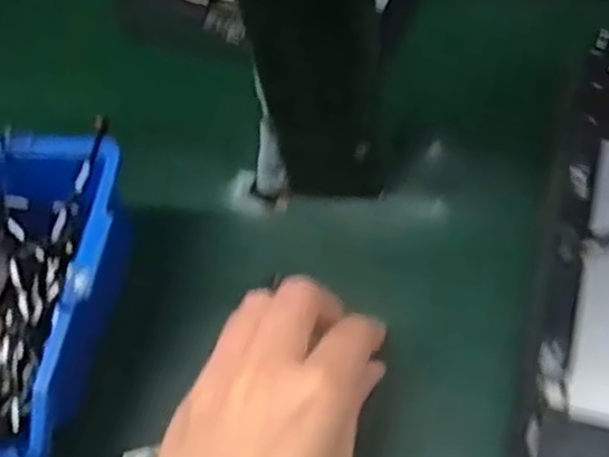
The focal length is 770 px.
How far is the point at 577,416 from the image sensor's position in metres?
0.279

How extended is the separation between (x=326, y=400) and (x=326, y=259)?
0.104 metres

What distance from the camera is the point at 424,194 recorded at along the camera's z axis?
14.13 inches

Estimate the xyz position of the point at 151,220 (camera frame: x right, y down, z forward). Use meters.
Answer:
(-0.066, -0.004, 0.362)

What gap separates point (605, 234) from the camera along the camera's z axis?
1.034 ft

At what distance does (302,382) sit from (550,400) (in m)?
0.098

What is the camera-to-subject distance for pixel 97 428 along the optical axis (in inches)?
13.19

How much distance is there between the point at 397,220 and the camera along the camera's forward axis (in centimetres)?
35.6

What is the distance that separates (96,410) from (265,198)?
0.118m

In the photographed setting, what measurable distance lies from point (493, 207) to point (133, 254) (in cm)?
16.2

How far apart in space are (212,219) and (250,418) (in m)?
0.130

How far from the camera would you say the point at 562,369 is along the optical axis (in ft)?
0.947

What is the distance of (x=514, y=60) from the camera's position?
15.90 inches

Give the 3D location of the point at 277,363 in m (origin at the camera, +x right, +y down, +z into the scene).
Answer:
(-0.008, 0.046, 0.267)

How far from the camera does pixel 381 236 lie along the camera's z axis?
35.4 cm

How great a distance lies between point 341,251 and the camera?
1.164 feet

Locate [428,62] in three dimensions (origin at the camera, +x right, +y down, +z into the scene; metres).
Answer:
(0.067, -0.089, 0.406)
